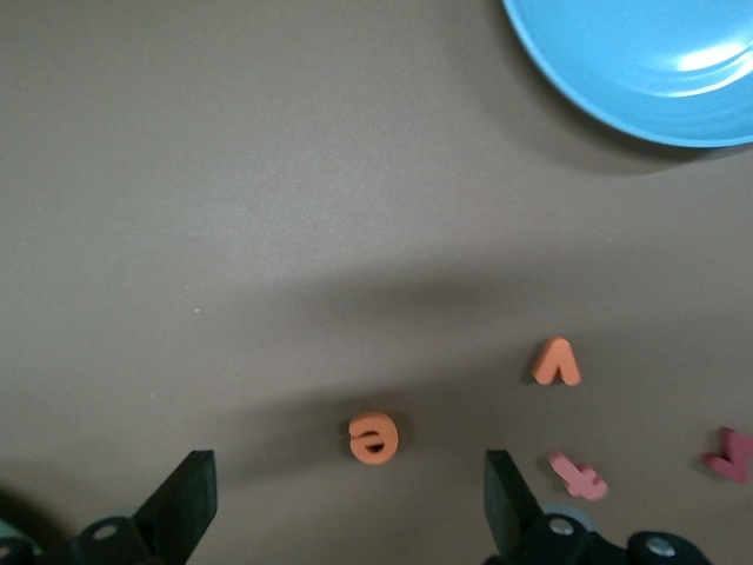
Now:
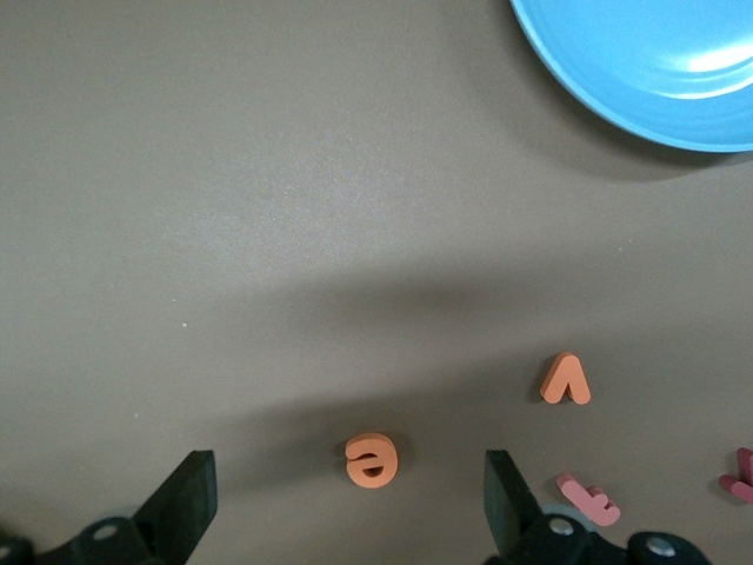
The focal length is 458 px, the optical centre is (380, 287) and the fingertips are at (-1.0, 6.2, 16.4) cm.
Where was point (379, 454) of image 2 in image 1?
[381, 432]
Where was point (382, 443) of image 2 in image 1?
[384, 421]
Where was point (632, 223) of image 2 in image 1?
[620, 214]
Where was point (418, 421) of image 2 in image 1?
[418, 403]
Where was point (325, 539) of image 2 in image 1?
[329, 513]
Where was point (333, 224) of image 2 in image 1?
[337, 215]
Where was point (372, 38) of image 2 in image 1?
[374, 39]
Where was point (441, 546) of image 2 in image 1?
[440, 520]
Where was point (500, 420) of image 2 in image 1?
[495, 401]
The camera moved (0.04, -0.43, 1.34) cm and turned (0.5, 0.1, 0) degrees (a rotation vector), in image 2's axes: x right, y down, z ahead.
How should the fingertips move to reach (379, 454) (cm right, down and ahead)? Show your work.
In image 1: (381, 432)
Lens distortion: small
Without the rotation = (381, 432) rotated by (-0.5, -0.1, 0) degrees = (380, 436)
Disparity in y = 436 - 454 = -18 px
Pixels from centre = 436 - 287 = 149 px
Depth = (focal length * move down - pixels from centre * move ahead) / disparity = (458 * (-0.43) - 149 * 1.34) / (-18) = (-196.94 - 199.66) / (-18) = -396.6 / (-18) = 22.0 cm
Right of the camera = (x - centre x) * depth / focal length = (379 - 380) * 22.0 / 458 = 0.0 cm
Down from the camera = (y - centre y) * depth / focal length = (454 - 287) * 22.0 / 458 = 8.0 cm
From the fingertips = (right, down, depth) - fingertips = (0.0, 8.0, 22.0) - (-1.0, 6.2, 16.4) = (1.0, 1.8, 5.6) cm
Between the fingers? no
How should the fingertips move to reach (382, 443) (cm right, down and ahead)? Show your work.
In image 1: (384, 421)
Lens distortion: small
Without the rotation = (384, 421) rotated by (-0.5, -0.1, 0) degrees = (383, 425)
Disparity in y = 425 - 443 = -18 px
Pixels from centre = 425 - 287 = 138 px
Depth = (focal length * move down - pixels from centre * move ahead) / disparity = (458 * (-0.43) - 138 * 1.34) / (-18) = (-196.94 - 184.92) / (-18) = -381.86 / (-18) = 21.2 cm
Right of the camera = (x - centre x) * depth / focal length = (382 - 380) * 21.2 / 458 = 0.1 cm
Down from the camera = (y - centre y) * depth / focal length = (443 - 287) * 21.2 / 458 = 7.2 cm
From the fingertips = (right, down, depth) - fingertips = (0.1, 7.2, 21.2) - (-1.0, 6.2, 16.4) = (1.1, 1.0, 4.8) cm
Between the fingers? no
